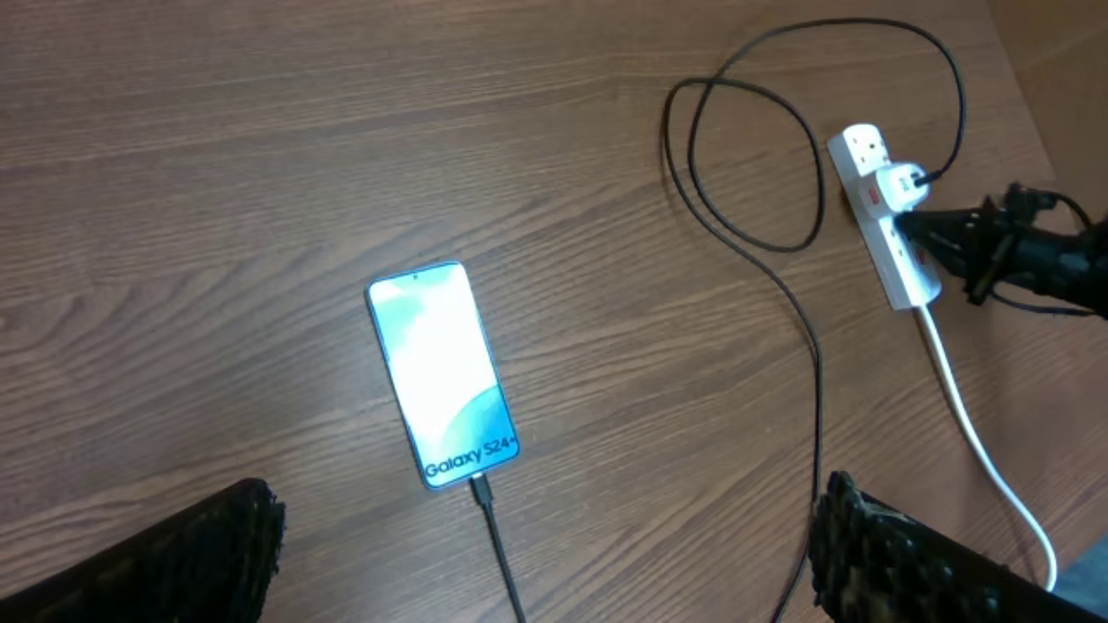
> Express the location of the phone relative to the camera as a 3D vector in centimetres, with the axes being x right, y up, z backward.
[-9.1, -1.9, -42.0]
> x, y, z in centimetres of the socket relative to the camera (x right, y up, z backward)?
[32.8, 17.0, -60.3]
